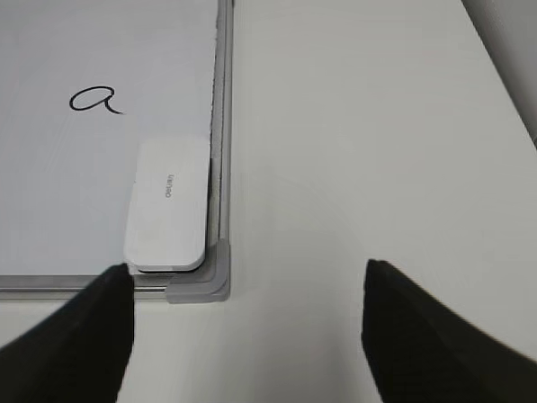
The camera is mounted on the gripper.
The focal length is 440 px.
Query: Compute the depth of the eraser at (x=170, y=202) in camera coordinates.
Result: 37.1 centimeters
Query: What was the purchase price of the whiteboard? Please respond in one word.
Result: Unknown
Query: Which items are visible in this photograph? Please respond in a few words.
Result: Whiteboard, white rounded block, pale tabletop, dark gripper fingers.
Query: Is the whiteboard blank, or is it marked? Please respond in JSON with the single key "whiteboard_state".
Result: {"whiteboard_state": "marked"}
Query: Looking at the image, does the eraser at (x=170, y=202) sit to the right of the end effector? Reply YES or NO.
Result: NO
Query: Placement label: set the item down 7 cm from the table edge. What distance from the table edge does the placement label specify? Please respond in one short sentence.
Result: The placement label specifies 7 cm.
